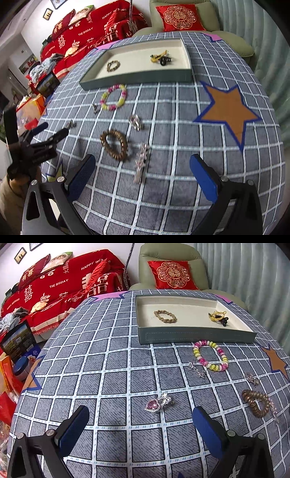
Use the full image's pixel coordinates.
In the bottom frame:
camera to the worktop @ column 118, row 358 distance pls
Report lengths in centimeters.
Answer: 19.8 centimeters
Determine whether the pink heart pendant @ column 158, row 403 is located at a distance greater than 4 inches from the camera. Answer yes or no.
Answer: yes
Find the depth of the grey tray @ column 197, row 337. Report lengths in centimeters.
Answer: 21.3 centimeters
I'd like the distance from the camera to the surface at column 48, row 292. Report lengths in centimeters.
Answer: 111.9 centimeters
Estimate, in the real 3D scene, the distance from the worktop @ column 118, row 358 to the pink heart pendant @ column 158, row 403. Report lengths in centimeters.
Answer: 9.8 centimeters
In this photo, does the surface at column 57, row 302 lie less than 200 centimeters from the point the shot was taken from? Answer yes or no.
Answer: yes
